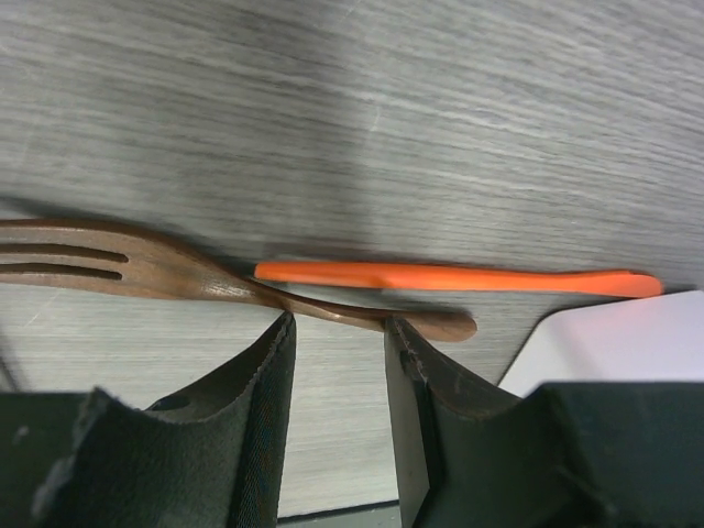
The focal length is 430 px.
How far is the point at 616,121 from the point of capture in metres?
0.12

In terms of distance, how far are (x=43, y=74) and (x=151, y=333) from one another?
0.09 m

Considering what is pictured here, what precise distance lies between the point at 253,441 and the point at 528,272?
0.13m

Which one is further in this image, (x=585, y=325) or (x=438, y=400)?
(x=585, y=325)

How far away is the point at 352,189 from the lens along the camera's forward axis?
117 mm

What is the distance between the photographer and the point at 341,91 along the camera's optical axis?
9.6 cm

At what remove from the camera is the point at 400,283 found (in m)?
0.14

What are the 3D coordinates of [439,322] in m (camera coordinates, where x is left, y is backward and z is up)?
(-0.034, -0.169, -0.022)

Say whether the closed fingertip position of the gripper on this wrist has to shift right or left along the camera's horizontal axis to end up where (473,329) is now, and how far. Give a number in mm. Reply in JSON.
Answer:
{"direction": "right", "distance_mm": 53}

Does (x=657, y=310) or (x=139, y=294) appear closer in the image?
(x=139, y=294)

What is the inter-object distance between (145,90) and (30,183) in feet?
0.12

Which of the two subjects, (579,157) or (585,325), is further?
(585,325)

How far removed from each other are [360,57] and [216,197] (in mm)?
48

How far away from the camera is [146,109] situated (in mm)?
90

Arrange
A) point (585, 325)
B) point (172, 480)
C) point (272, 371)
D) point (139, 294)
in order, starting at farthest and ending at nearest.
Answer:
point (585, 325), point (139, 294), point (272, 371), point (172, 480)

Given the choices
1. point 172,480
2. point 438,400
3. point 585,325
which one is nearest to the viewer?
point 172,480

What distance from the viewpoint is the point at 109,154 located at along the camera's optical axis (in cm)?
9.5

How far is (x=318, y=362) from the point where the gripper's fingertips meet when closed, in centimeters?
3.8

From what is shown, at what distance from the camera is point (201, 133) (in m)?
0.10

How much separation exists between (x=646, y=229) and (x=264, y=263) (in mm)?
141

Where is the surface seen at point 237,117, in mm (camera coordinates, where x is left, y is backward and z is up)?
(26, -95, 33)

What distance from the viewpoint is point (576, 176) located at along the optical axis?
0.13 metres

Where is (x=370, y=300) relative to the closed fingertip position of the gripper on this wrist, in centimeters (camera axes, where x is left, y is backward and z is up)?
(-0.9, -0.6, 0.6)

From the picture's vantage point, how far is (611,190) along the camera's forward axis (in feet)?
0.46

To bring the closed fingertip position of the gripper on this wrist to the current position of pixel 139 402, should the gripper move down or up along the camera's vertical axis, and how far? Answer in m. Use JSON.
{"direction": "down", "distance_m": 0.036}

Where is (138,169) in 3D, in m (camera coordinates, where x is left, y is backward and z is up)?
(0.050, -0.099, 0.022)

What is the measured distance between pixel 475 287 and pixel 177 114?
0.11m
